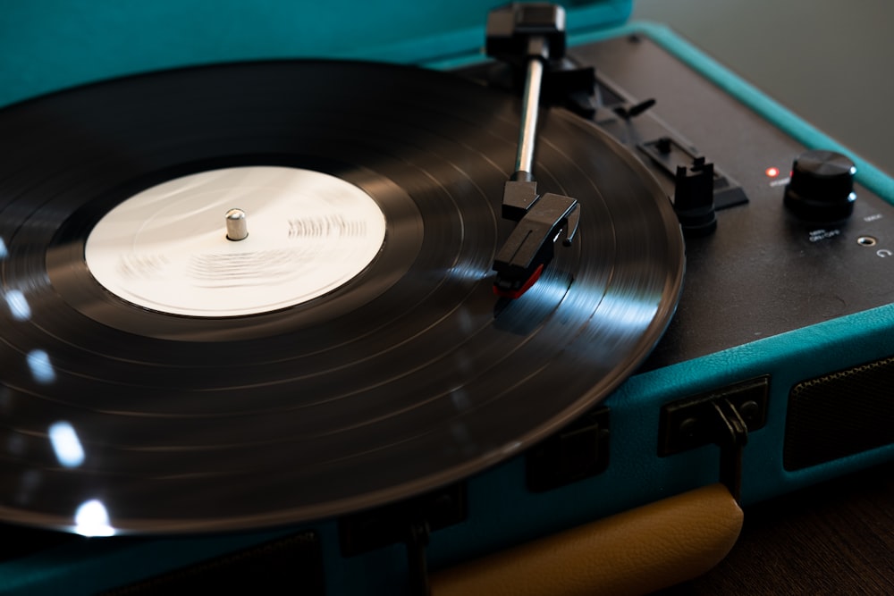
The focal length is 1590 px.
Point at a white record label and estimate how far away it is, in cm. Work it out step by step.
Location: (230, 271)
Opposite edges: (85, 257), (383, 225)
Apparent span = √((383 − 85)² + (257 − 225)²) = 300 px
True span ≈ 10.1 cm
Depth = focal length × true span / apparent span = 1590 × 10.1 / 300 = 53.5 cm
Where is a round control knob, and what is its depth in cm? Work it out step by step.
Location: (822, 187)
Opposite edges: (813, 222), (830, 151)
Apparent span = √((830 − 813)² + (222 − 151)²) = 73 px
True span ≈ 2.5 cm
Depth = focal length × true span / apparent span = 1590 × 2.5 / 73 = 54.5 cm
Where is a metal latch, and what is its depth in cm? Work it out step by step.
Location: (716, 424)
Opposite edges: (658, 449), (768, 399)
Apparent span = √((768 − 658)² + (449 − 399)²) = 121 px
True span ≈ 3.7 cm
Depth = focal length × true span / apparent span = 1590 × 3.7 / 121 = 48.6 cm
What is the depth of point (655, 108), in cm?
63.2
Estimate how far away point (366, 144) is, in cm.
56.9
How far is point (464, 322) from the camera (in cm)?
47.6
